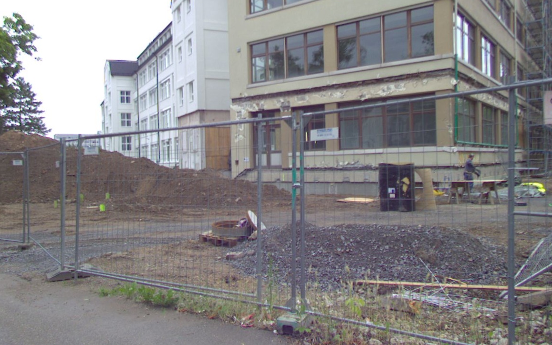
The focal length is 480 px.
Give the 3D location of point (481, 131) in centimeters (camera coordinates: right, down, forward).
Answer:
(1147, -223, 2820)

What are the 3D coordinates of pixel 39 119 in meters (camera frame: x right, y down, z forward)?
(-39.20, -8.58, 75.40)

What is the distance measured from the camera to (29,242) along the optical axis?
946cm

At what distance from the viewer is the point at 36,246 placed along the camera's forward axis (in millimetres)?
9619

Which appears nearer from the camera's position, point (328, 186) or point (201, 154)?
point (328, 186)

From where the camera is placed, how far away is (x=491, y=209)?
15268 mm

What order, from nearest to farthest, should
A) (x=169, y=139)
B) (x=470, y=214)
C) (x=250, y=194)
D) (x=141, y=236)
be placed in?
(x=141, y=236), (x=470, y=214), (x=250, y=194), (x=169, y=139)

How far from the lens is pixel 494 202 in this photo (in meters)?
16.9

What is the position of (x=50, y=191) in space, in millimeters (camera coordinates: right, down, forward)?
(-9602, 790, 19394)

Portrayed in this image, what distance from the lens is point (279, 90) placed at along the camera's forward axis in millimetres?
28078

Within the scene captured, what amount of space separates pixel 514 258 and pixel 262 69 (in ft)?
89.1

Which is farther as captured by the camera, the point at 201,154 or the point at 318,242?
the point at 201,154

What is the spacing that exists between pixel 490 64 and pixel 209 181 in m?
22.2

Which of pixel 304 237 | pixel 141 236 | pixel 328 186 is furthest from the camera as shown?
pixel 328 186

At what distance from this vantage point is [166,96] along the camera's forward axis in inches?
2534

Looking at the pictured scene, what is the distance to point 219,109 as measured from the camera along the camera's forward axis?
41.9 m

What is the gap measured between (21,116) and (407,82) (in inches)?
2727

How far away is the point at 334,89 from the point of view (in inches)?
1038

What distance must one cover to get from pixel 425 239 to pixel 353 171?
62.0 feet

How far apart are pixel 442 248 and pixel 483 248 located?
756 millimetres

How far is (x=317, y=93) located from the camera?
26970mm

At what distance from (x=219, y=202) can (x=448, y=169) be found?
1192 centimetres

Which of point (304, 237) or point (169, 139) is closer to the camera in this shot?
point (304, 237)
